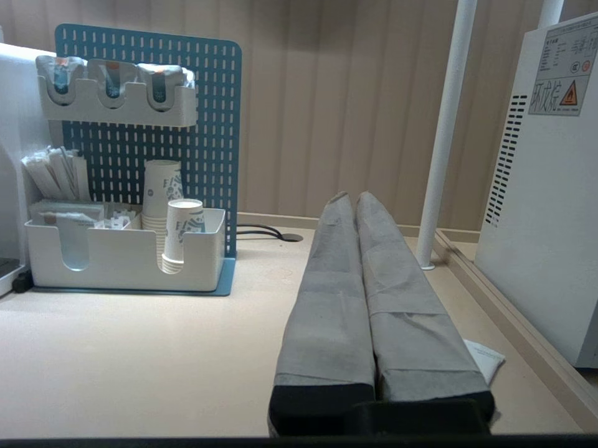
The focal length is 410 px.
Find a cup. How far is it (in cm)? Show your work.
Position in the image: (186, 213)
Opposite edges: (166, 228), (204, 231)
Size in pixels = √((204 − 166)² + (231 − 228)²) = 38 px
Real size ≈ 5.6 cm
Depth = focal length × real size / size in pixels = 410 × 5.6 / 38 = 60.4 cm
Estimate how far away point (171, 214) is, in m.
0.619
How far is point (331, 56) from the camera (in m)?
0.915
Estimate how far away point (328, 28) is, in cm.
89.4
